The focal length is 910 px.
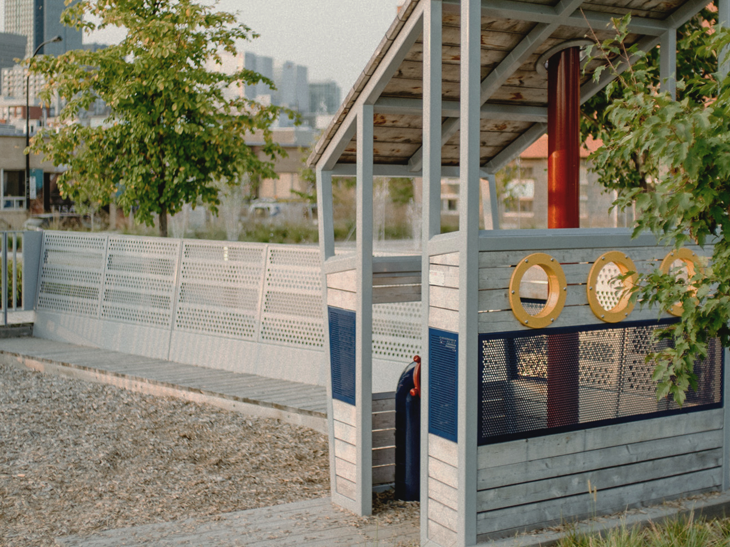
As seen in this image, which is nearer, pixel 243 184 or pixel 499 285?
pixel 499 285

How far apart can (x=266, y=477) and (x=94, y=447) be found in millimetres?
1695

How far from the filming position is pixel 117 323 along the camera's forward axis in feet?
42.4

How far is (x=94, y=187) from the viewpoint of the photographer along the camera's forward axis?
15164 millimetres

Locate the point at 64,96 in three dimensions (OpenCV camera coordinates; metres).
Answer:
(-4.94, -2.93, 15.12)

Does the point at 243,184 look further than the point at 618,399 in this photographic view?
Yes

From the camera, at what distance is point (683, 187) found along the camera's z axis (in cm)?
337

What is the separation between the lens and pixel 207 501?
6.71 metres

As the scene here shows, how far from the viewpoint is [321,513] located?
20.4ft

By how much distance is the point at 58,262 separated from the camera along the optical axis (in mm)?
14067

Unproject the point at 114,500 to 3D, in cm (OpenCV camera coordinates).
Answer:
(-178, 162, 667)

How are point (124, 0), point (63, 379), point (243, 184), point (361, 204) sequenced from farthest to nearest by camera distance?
point (243, 184), point (124, 0), point (63, 379), point (361, 204)

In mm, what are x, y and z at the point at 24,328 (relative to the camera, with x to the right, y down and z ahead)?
(-5195, 835, 14218)

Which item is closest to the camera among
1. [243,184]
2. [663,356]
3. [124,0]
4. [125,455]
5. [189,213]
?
[663,356]

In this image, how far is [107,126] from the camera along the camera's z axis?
1492 centimetres

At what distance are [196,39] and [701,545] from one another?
1229 centimetres

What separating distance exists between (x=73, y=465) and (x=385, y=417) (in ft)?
8.79

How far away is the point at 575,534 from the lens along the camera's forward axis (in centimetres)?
487

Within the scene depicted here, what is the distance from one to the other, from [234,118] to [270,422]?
24.5 feet

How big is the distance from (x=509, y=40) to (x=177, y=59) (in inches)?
373

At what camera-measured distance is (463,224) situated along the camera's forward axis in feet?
15.9

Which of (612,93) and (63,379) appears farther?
(63,379)

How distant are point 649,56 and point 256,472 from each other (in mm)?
4382
